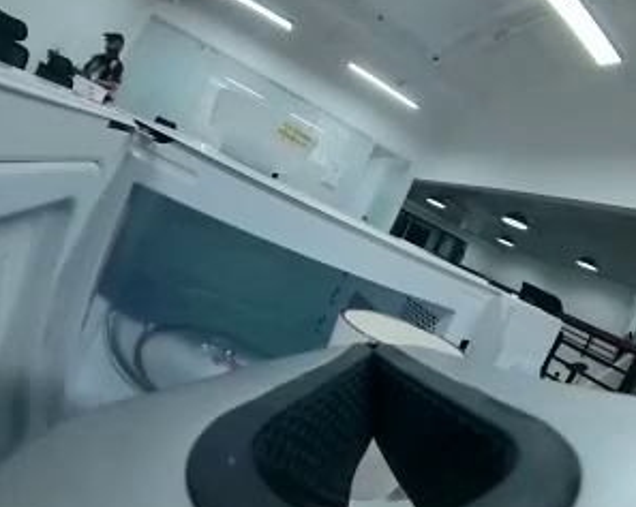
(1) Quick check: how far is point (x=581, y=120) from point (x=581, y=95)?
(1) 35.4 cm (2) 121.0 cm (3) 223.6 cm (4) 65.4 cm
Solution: 1
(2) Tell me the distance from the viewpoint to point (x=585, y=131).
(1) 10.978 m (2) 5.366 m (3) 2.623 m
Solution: 3
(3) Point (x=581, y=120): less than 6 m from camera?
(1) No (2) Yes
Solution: 2
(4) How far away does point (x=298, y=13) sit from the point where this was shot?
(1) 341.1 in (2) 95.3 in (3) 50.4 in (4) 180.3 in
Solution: 4
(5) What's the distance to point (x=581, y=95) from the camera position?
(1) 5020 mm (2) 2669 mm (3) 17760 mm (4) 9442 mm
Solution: 2
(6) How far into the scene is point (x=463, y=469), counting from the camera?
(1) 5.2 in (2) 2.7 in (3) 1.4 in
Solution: 2
